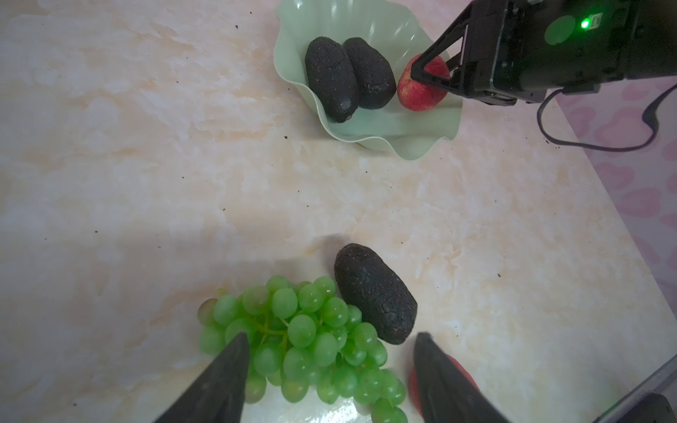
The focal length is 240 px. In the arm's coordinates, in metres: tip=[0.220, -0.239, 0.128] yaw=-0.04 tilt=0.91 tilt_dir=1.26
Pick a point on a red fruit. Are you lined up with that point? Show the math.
Red fruit: pixel (421, 91)
Where the gripper would land if it went straight down: (296, 337)
Error right in the picture ≈ 0.136 m
Error up in the picture ≈ 0.236 m
Picture right, in the arm's axes = (cos(yaw), sin(yaw)) = (cos(-0.04), sin(-0.04)) = (0.999, -0.040)
Picture up, in the arm's axes = (-sin(yaw), cos(yaw)) = (0.040, 0.999)
Move = error right × picture right + error up × picture up = 0.136 × (0.999, -0.040) + 0.236 × (0.040, 0.999) = (0.145, 0.230) m
New position = tip + move = (0.220, -0.239) + (0.145, 0.230) = (0.365, -0.009) m
Length of the move = √(0.145² + 0.230²) = 0.272 m
Lined up (within 0.02 m)? 0.272 ≥ 0.02, so no
